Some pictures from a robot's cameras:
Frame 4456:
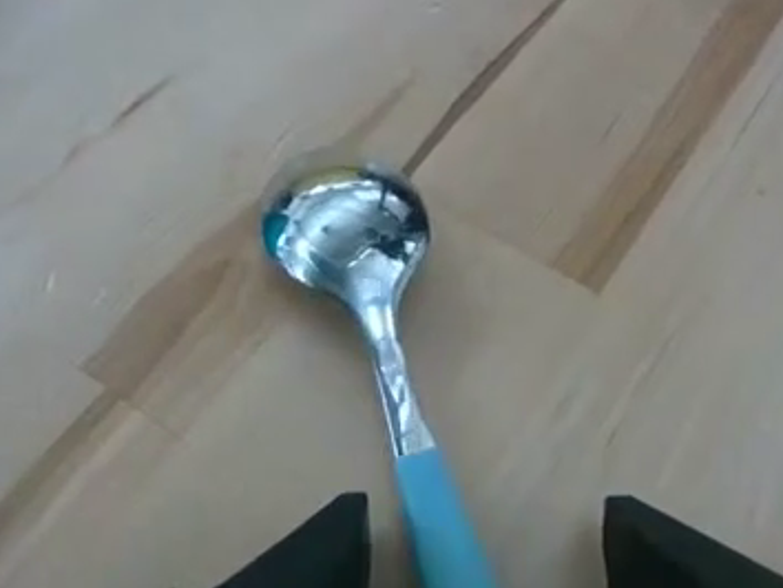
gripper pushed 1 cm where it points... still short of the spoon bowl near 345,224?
Yes
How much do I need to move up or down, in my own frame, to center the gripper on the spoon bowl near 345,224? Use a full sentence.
On the wrist cam picture, the spoon bowl near 345,224 is away from where the fingers aim, vertically, by 4.2 cm up.
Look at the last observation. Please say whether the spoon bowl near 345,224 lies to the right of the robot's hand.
No
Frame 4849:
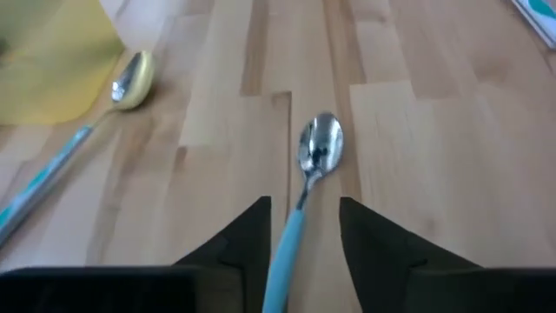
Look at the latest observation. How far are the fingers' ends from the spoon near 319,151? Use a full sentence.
Distance from the claw tips to the spoon near 319,151 is estimated at 7.2 cm.
